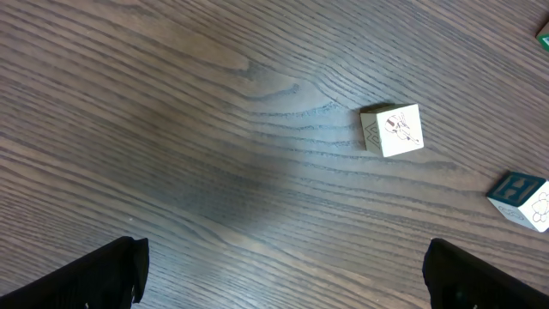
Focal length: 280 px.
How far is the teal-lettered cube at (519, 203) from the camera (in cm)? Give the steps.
Physical span ≈ 3.9 cm
Opposite edges: (515, 221), (526, 174)
Apparent span = √((526 - 515)² + (221 - 174)²) = 48 px
Distance = focal length × physical span / apparent span = 280 × 3.9 / 48 = 22.8 cm
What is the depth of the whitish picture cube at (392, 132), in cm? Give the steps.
Physical span ≈ 3.3 cm
Opposite edges: (388, 106), (397, 154)
Apparent span = √((397 - 388)² + (154 - 106)²) = 49 px
Distance = focal length × physical span / apparent span = 280 × 3.3 / 49 = 18.9 cm
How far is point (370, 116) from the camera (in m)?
0.198
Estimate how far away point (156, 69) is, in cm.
19.7
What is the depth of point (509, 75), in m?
0.223
